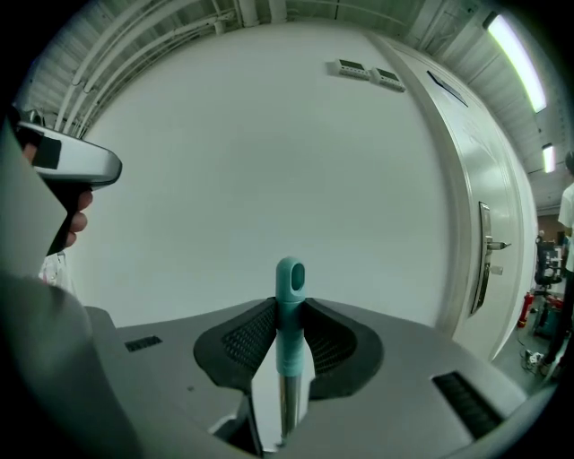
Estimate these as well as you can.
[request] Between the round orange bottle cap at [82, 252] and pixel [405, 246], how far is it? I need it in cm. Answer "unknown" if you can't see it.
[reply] unknown
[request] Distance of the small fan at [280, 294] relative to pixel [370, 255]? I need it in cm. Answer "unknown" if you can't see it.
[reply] unknown
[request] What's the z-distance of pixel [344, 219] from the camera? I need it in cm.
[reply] 19.9 centimetres
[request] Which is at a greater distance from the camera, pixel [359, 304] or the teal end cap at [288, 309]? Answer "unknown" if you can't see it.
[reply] pixel [359, 304]
